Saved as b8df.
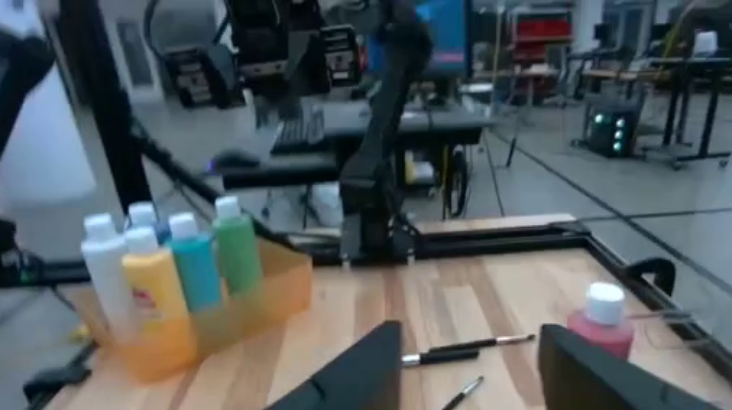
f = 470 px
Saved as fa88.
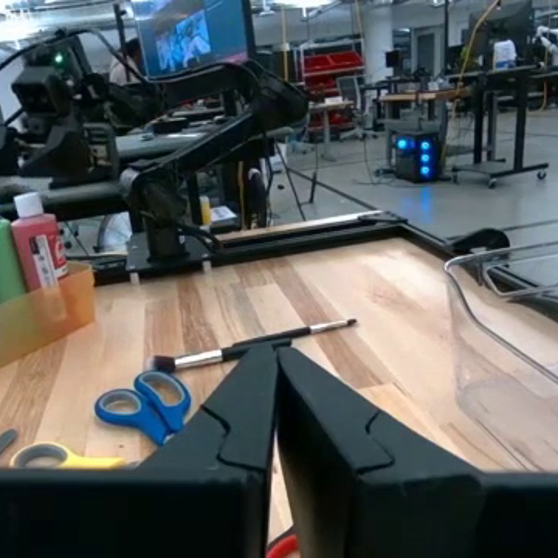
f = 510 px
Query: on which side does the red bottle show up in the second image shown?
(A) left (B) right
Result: A
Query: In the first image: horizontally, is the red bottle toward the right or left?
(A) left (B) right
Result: B
